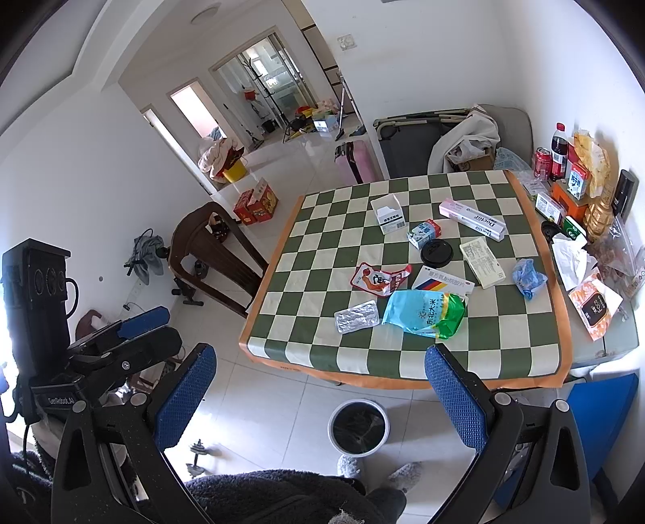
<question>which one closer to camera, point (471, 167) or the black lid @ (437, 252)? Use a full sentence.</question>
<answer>Point (471, 167) and the black lid @ (437, 252) differ in depth, and the closer of them is the black lid @ (437, 252).</answer>
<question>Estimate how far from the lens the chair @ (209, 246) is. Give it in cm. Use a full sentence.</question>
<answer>Along the camera's viewing axis, the chair @ (209, 246) is 110.0 cm out.</answer>
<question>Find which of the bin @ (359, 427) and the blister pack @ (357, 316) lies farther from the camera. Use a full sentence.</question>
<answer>Given the bin @ (359, 427) and the blister pack @ (357, 316), the farther one from the lens is the bin.</answer>
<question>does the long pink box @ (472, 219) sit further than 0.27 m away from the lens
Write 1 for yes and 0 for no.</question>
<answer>1</answer>
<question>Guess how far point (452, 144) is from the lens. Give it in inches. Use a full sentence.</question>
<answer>Point (452, 144) lies at roughly 40.4 in from the camera.</answer>
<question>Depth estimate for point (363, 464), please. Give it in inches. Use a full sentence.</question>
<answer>Measured from the camera, point (363, 464) is 36.1 in away.</answer>
